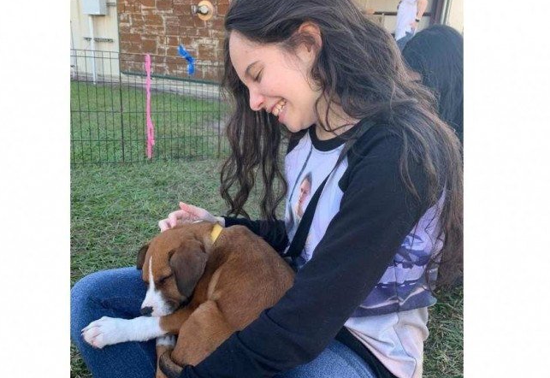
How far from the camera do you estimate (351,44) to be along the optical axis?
1.20 m

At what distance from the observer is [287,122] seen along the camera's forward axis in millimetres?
1361

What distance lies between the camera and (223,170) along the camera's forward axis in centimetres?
193

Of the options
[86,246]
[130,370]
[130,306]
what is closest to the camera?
[130,370]

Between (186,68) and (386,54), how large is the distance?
378 cm

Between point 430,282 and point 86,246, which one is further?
point 86,246

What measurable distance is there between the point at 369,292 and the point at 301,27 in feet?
2.42

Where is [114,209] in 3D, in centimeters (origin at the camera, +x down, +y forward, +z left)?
(15, 308, 116)

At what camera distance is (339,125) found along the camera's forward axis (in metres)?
1.32

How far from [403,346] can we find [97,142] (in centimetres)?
331

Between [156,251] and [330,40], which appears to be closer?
[330,40]

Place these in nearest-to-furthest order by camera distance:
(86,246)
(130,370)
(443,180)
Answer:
(443,180) → (130,370) → (86,246)

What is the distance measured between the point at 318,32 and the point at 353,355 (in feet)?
3.04

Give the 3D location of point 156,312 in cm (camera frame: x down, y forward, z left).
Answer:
(50, 175, 48)

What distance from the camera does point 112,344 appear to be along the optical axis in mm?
1566

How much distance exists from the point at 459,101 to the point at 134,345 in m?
1.61

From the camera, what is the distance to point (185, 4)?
3089 millimetres

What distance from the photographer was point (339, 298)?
106cm

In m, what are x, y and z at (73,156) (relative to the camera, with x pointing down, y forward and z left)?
(-0.20, 2.69, 1.28)

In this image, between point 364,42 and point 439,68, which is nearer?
point 364,42

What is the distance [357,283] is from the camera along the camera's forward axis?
105 centimetres

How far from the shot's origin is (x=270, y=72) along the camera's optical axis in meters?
1.22

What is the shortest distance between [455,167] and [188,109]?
4.11 m
